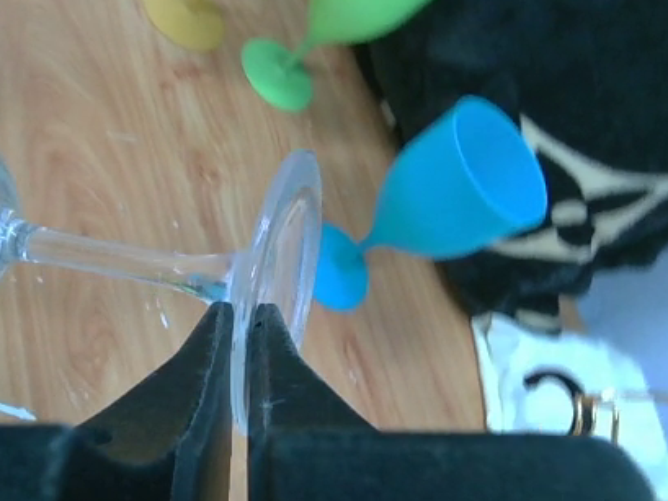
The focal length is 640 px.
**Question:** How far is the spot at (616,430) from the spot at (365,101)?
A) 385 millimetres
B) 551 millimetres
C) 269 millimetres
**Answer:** A)

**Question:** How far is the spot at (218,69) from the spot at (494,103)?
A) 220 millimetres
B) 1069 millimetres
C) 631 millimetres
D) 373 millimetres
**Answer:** A)

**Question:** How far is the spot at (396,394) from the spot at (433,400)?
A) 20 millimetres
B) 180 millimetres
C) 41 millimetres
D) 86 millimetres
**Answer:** C)

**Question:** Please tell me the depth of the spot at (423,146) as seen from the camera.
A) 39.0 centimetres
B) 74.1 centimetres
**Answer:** A)

